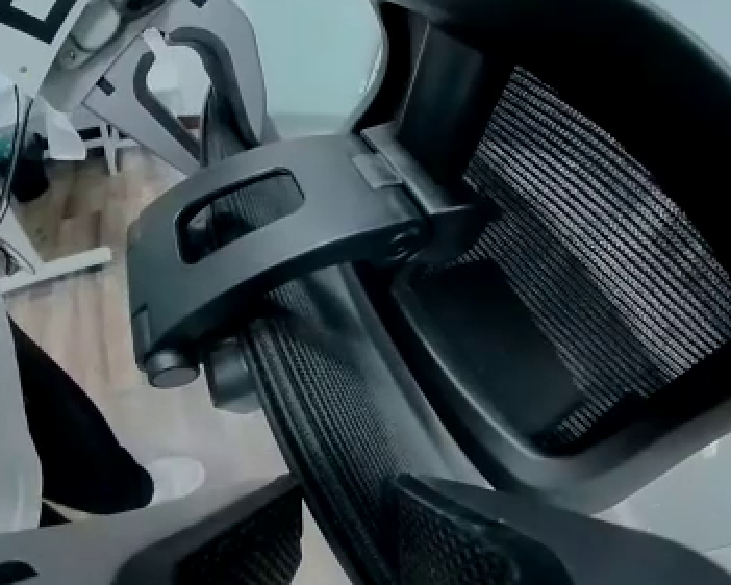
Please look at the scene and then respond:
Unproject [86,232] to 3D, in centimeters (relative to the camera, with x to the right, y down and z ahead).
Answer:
(-110.4, -26.1, 98.6)

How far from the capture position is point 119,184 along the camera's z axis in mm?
1175

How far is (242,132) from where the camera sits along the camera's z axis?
19.2cm

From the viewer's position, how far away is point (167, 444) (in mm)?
712

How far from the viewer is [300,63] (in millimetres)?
1567

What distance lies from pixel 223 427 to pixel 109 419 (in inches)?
13.24

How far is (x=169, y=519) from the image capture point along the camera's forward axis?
56 millimetres

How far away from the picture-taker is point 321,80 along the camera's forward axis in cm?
172.0

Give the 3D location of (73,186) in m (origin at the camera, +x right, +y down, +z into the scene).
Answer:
(-1.333, -0.520, 1.091)

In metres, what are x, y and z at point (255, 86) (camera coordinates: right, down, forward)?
(-0.068, -0.133, 0.175)

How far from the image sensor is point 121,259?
97.2 cm

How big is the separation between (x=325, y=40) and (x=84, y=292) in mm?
1729

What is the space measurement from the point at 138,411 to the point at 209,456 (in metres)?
0.246

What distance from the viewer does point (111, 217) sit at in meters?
1.060

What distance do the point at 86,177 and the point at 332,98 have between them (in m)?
1.485

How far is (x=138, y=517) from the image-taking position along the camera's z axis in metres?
0.053

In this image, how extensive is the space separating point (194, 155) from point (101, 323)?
0.990 metres
